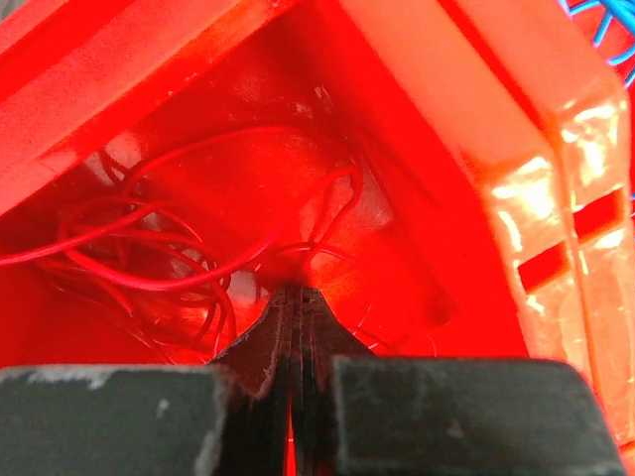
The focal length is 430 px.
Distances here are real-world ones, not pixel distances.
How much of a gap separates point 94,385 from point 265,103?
97 millimetres

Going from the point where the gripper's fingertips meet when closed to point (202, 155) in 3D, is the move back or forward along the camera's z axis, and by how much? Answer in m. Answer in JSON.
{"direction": "back", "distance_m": 0.029}

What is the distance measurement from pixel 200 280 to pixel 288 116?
5.4cm

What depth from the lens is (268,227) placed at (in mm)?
137

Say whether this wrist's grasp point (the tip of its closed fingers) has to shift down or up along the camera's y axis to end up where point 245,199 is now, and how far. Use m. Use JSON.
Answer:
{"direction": "up", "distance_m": 0.030}

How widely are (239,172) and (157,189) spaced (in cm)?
2.4

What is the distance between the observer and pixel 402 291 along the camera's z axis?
0.169 m

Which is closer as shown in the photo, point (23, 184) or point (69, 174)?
point (23, 184)

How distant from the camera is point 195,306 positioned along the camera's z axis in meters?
0.147

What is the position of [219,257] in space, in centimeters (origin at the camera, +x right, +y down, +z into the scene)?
(-3.2, 0.6, 13.7)

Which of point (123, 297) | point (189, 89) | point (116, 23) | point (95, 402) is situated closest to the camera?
point (95, 402)

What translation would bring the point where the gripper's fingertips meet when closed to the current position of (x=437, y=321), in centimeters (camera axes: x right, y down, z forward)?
(5.7, 1.7, 3.4)

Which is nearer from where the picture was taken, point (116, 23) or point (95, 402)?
point (95, 402)

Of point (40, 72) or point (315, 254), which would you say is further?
point (315, 254)

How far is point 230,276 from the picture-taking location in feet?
0.472

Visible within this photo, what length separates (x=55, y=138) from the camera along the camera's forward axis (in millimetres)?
62

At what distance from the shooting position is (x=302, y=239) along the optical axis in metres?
0.144

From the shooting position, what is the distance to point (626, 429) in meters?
0.096

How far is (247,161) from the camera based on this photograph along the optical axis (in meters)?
0.124

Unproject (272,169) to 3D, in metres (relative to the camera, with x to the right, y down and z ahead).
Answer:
(-0.013, -0.020, 0.127)

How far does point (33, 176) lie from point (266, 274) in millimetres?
91

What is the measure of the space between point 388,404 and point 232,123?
100mm

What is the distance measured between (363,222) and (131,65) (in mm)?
98

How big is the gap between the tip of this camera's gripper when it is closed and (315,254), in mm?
14

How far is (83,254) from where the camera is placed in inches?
4.94

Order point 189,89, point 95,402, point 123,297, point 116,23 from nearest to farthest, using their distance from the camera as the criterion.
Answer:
1. point 95,402
2. point 116,23
3. point 189,89
4. point 123,297

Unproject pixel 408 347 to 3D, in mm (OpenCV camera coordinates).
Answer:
(38, 47, 183)
